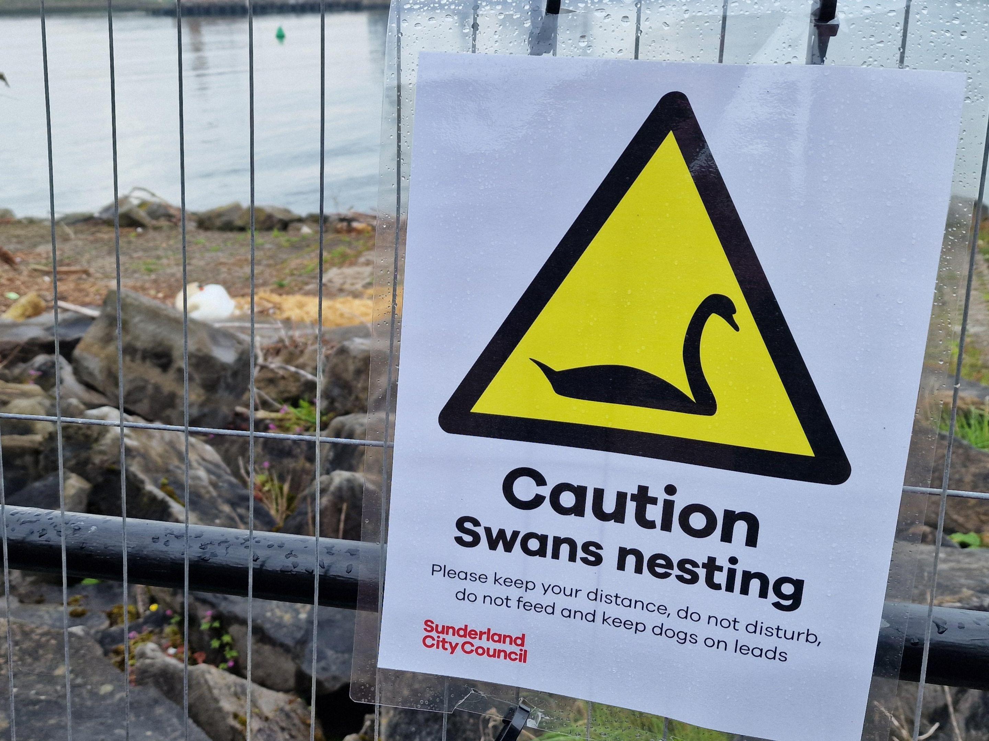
estimated depth of the yellow warning triangle	0.91 meters
the point at column 819, row 490 depth (from camera)	0.90 meters
the point at column 137, row 326 depth value	2.61 meters
the point at column 616, row 396 depth	0.92 meters
true distance the yellow warning triangle at column 654, row 330 to the point at column 137, row 326	1.82 meters
